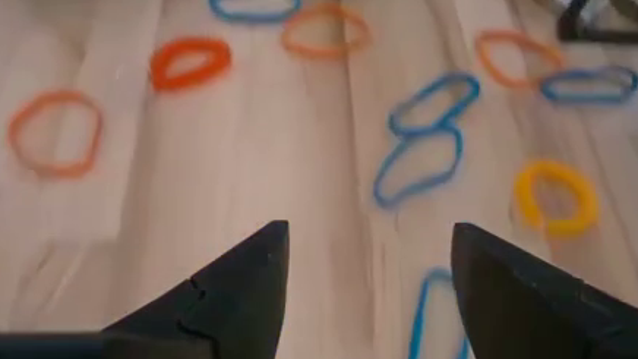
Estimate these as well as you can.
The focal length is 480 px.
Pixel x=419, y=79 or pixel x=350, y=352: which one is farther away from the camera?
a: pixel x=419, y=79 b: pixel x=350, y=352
a
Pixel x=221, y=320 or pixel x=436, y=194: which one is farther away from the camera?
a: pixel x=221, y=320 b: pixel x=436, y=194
b
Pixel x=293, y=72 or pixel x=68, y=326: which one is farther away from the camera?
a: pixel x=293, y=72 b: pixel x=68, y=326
a
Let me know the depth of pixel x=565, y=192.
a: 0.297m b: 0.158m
a
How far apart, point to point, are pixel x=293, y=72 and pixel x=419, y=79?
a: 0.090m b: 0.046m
a
